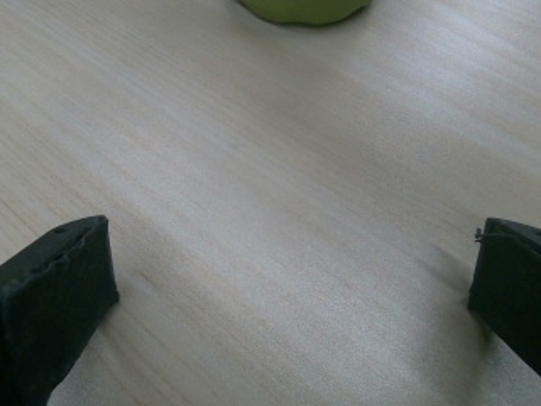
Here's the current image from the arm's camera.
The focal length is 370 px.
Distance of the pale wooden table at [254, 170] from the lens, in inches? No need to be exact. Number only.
5
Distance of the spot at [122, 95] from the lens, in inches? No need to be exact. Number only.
5
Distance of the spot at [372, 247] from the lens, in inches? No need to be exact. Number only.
4
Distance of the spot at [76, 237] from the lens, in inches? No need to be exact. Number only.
3
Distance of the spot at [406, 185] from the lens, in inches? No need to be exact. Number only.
4
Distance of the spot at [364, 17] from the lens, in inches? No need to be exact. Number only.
6
